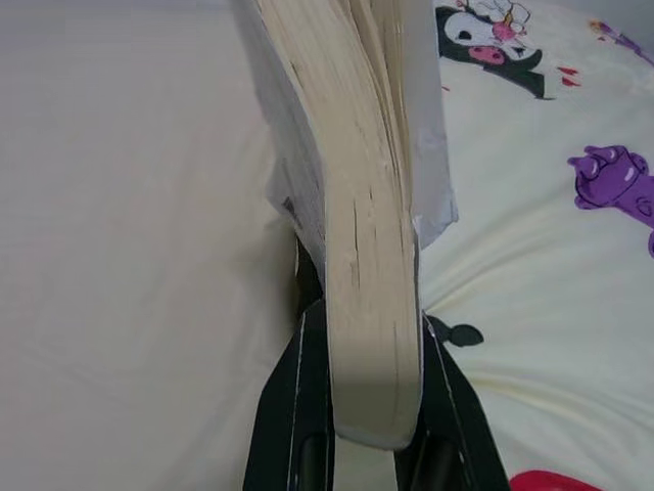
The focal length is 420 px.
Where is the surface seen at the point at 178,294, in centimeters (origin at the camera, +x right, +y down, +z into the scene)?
(-10.2, 3.4, 28.1)

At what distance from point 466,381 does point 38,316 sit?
0.924ft

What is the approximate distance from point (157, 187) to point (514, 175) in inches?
11.79

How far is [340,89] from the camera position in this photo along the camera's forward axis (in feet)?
0.300

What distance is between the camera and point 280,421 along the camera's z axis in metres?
0.065

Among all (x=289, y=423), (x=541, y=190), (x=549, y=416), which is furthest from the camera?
(x=541, y=190)

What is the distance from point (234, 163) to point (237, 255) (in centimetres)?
12.4

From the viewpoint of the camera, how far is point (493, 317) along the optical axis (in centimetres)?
26.8

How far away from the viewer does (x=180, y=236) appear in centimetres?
32.1

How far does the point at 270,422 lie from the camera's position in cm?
6.5

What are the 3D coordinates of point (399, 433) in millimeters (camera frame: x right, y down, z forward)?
(12, 31, 68)

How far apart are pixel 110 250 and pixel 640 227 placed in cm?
39.2

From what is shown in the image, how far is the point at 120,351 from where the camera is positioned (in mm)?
248

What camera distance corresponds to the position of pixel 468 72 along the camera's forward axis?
0.463m

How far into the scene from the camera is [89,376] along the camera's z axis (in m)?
0.236

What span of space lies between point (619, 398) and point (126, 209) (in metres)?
0.366

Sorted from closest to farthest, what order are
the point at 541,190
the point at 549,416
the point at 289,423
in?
the point at 289,423 < the point at 549,416 < the point at 541,190

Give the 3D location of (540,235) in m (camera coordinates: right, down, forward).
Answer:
(0.151, -0.006, 0.295)

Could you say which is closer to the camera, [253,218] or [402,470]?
[402,470]

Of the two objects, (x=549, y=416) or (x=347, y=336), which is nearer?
(x=347, y=336)

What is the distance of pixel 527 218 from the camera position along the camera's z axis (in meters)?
0.303

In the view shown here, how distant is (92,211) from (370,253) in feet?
1.072
